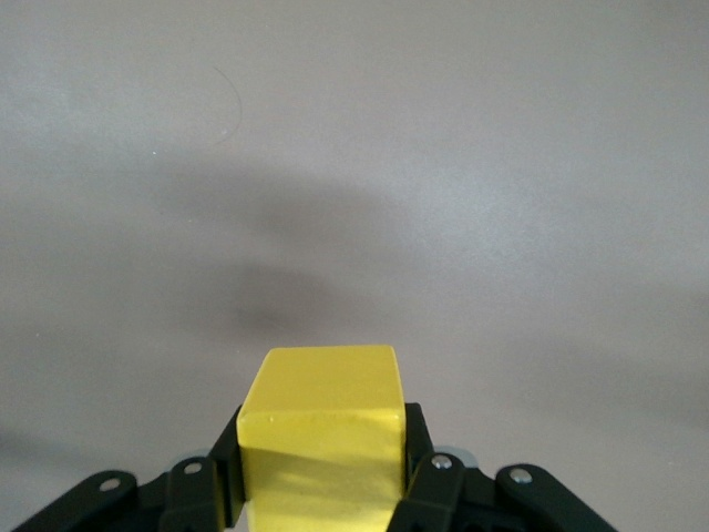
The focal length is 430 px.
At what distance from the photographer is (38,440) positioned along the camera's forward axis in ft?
1.199

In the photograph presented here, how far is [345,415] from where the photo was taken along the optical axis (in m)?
0.124

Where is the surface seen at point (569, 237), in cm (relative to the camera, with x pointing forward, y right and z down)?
(32.4, 16.2, -2.3)

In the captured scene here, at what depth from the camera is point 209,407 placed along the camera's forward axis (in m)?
0.355

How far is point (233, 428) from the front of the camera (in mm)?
137

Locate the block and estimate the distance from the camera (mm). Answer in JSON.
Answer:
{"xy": [321, 427], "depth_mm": 123}

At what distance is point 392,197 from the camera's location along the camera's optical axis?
0.326 meters

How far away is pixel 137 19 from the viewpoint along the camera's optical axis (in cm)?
31.6

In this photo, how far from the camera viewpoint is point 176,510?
0.092 meters

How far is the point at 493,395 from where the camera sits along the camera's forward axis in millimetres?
344

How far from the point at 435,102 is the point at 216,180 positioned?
17.6 centimetres

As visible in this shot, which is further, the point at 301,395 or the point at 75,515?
the point at 301,395

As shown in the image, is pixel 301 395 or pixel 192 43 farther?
pixel 192 43

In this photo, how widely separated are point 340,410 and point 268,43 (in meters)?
0.288

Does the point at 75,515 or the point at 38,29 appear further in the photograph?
the point at 38,29

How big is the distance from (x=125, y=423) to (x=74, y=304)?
4.29 inches

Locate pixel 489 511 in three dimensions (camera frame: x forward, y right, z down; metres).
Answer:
(0.102, 0.032, 0.059)

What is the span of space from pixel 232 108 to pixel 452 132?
0.167 m
